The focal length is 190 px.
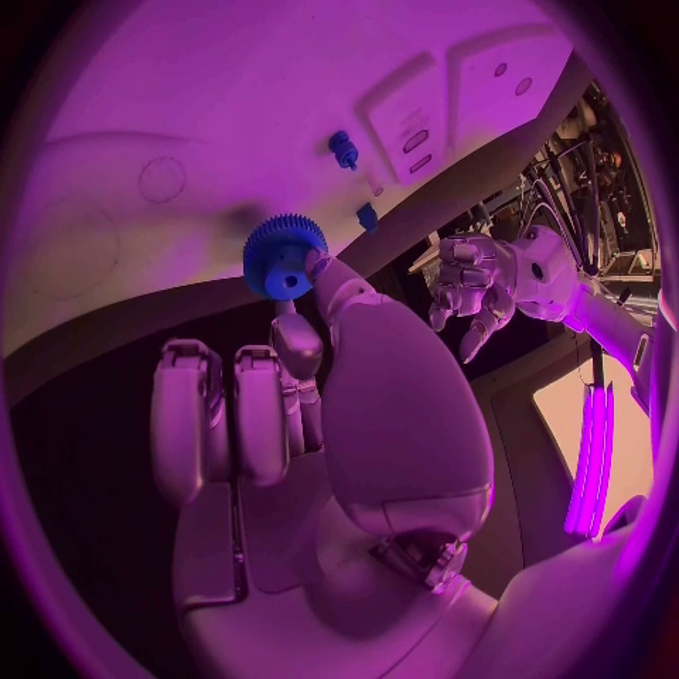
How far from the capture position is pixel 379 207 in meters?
0.213

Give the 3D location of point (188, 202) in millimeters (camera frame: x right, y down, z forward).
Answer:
(-79, -60, 76)

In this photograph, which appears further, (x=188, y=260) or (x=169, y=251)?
(x=188, y=260)

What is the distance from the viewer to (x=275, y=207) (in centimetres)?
12.6

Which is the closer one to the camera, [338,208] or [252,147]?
[252,147]

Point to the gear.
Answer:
(283, 253)

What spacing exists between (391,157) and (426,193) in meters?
0.160

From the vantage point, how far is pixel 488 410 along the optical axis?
1.848 metres

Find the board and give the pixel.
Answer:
(170, 115)

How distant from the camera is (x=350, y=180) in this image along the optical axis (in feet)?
0.463

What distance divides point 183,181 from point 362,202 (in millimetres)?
171

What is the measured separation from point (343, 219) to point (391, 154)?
8.9 cm

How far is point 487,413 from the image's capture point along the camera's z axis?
1829 millimetres

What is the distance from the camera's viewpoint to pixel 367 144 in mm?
109

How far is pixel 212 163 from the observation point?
0.221ft

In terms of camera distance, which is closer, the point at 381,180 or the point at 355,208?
the point at 381,180

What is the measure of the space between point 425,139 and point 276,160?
11.7 centimetres

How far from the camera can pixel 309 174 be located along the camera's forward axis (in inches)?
4.50

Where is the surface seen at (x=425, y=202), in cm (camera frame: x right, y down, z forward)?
(15.4, -18.5, 27.1)
